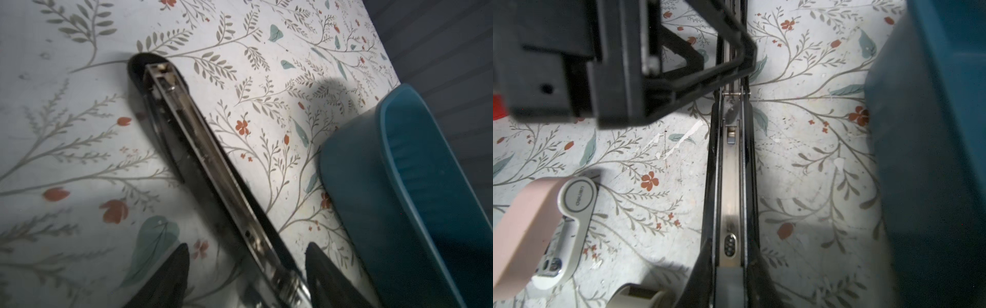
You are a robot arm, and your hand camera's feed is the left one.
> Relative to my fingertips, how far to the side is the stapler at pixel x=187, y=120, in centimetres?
left by 3.3 cm
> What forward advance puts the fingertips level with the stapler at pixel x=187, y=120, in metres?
about 0.036 m
